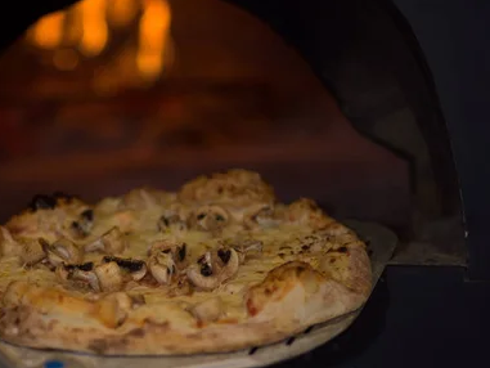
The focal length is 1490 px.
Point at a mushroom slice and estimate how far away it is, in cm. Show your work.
Position in the image: (214, 268)
Edges: (189, 279), (239, 256)
Size in pixels = √((239 − 189)² + (279 − 256)²) = 55 px
Actual size ≈ 4.0 cm
Distance = focal length × actual size ÷ size in pixels = 1490 × 4.0 ÷ 55 = 108.4 cm
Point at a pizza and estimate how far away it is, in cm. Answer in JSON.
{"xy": [160, 270], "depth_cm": 107.8}
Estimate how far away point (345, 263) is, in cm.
108.0
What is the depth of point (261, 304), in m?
1.012
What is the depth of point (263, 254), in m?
1.143
